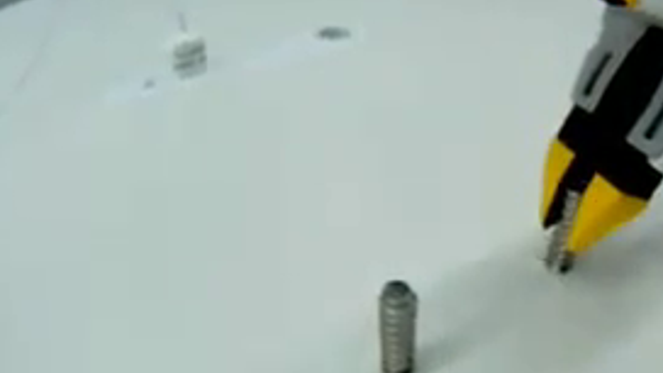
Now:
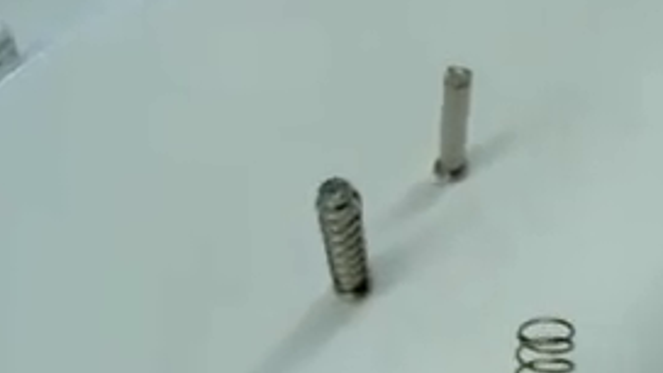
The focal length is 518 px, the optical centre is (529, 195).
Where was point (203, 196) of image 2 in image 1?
[432, 197]
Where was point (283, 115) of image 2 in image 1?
[484, 153]
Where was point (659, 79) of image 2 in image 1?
out of view
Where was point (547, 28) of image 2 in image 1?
hidden
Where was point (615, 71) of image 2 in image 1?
out of view
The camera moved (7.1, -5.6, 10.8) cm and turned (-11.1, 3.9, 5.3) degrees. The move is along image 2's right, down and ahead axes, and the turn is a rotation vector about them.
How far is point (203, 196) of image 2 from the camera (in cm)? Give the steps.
Match in image 1: (432, 197)
Lens distortion: too large to triangulate
Depth by eye ≈ 21.8 cm
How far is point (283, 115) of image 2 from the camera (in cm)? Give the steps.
Match in image 1: (484, 153)
Lens distortion: too large to triangulate
Depth by eye ≈ 26.4 cm
